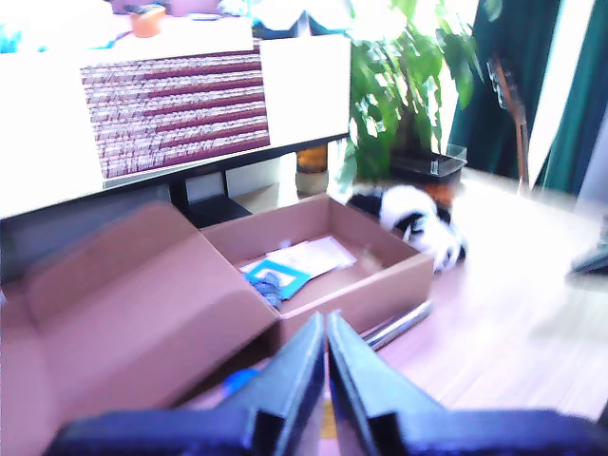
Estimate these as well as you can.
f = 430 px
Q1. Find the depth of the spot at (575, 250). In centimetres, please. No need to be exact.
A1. ~62 centimetres

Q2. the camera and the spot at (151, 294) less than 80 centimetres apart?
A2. Yep

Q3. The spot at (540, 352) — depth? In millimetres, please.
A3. ~439 millimetres

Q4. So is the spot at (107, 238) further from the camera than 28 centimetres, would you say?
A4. Yep

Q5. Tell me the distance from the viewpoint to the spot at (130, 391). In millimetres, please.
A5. ~329 millimetres

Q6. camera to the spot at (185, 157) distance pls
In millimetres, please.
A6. ~550 millimetres

